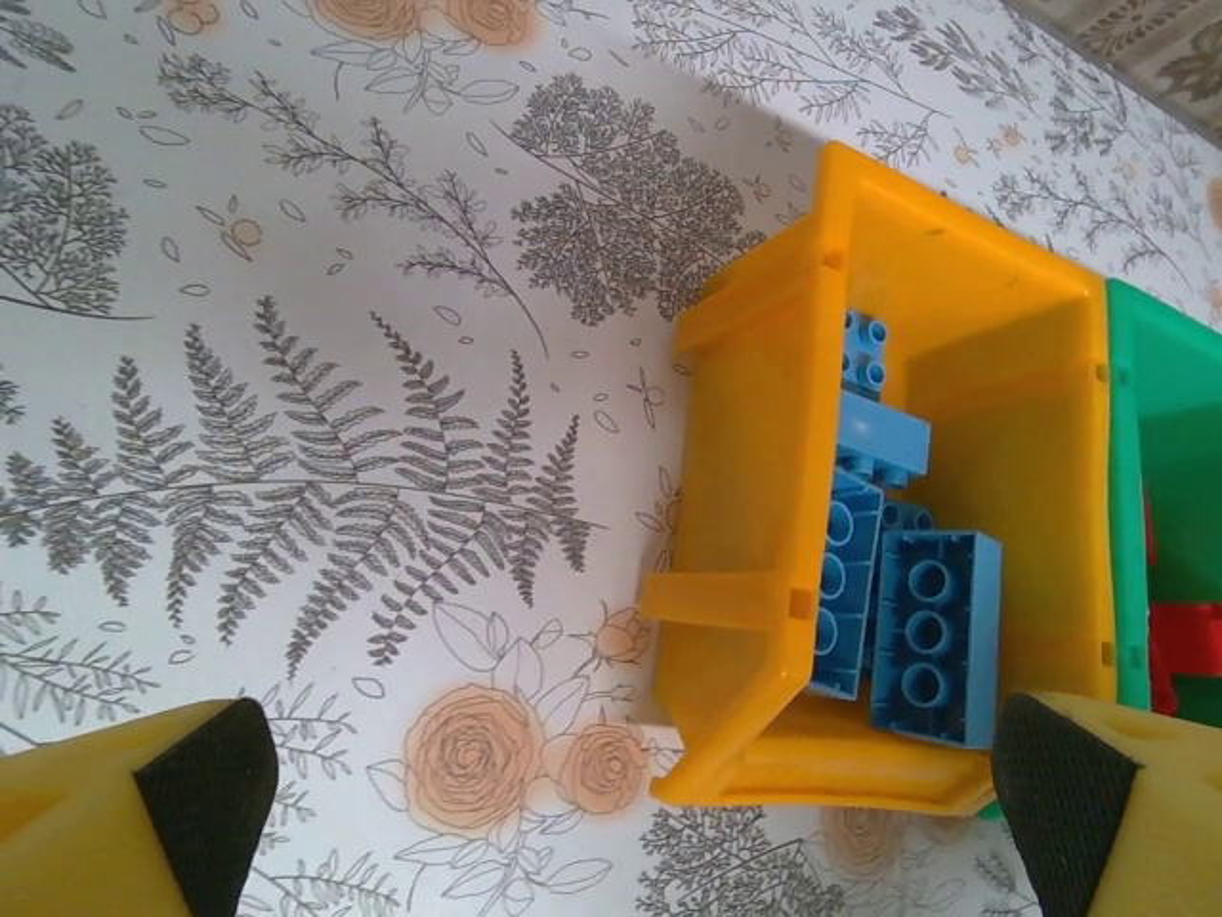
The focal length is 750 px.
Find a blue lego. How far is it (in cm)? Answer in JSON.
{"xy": [940, 583], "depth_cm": 23.5}
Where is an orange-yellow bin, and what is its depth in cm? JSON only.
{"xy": [999, 323], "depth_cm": 26.0}
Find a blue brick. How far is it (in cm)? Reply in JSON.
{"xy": [881, 440], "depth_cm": 24.7}
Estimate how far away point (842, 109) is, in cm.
31.6
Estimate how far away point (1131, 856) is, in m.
0.070
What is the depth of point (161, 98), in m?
0.201
